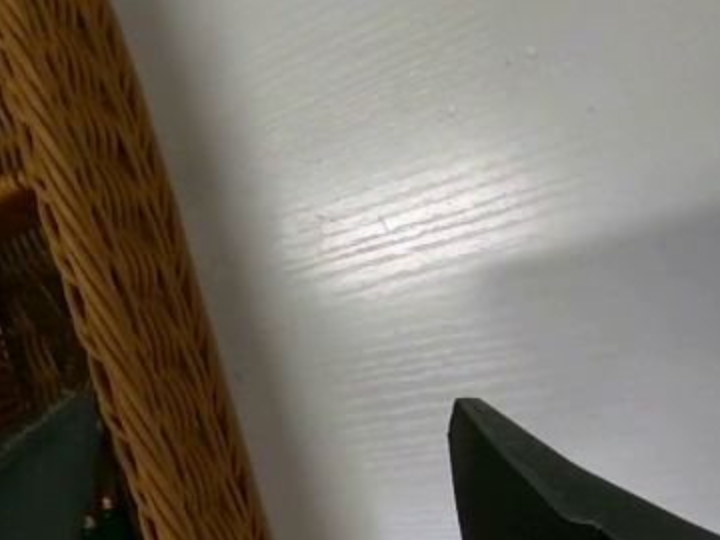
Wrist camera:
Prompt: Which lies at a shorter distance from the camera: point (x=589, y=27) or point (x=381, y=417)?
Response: Point (x=589, y=27).

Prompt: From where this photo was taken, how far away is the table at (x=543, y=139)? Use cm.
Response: 24.5 centimetres.

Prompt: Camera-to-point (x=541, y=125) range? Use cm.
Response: 24.5 centimetres.

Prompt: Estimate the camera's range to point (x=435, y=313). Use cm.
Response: 26.5 centimetres.

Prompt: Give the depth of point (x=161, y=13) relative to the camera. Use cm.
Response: 29.2 centimetres.

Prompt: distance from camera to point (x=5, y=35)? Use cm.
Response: 24.1 centimetres.

